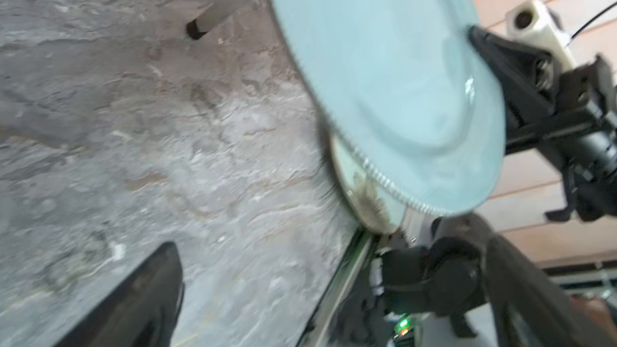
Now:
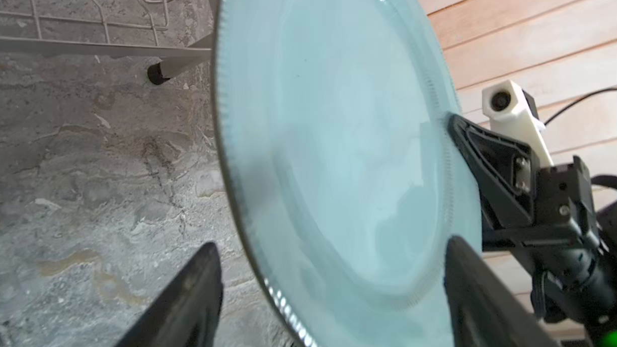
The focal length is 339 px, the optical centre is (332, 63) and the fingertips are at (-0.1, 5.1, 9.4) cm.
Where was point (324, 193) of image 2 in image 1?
[366, 88]
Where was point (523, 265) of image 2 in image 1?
[550, 160]
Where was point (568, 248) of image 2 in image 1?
[590, 132]
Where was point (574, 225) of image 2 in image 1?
[593, 107]
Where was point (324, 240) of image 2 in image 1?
[376, 117]
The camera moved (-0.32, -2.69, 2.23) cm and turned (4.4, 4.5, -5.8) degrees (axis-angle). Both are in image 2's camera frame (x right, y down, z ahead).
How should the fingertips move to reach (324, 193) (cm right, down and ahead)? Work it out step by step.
In image 1: (366, 88)
Lens distortion: small
Without the rotation = (366, 88) rotated by (-4.4, -4.5, 5.8) degrees = (335, 116)
Shift in y = 116 - 193 = -77 px
Pixels from centre = 116 - 63 = 53 px
Depth = (focal length × move down - pixels from centre × move ahead) / shift = (339 × (-2.69) - 53 × 2.23) / (-77) = (-911.91 - 118.19) / (-77) = -1030.1 / (-77) = 13.4 cm
Right of the camera ≈ -0.3 cm
Down from the camera ≈ 4.8 cm
Offset = (right, down, depth) - fingertips = (-0.3, 4.8, 13.4) - (-0.1, 5.1, 9.4) = (-0.2, -0.3, 4.0) cm
Between the fingers? no
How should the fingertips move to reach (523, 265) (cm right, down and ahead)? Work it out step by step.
In image 1: (550, 160)
Lens distortion: small, but non-square pixels can throw off triangulation
Depth by eye ≈ 26.7 cm
Right of the camera ≈ 15.1 cm
Down from the camera ≈ 14.8 cm
Offset = (right, down, depth) - fingertips = (15.1, 14.8, 26.7) - (-0.1, 5.1, 9.4) = (15.2, 9.7, 17.3) cm
Between the fingers? no
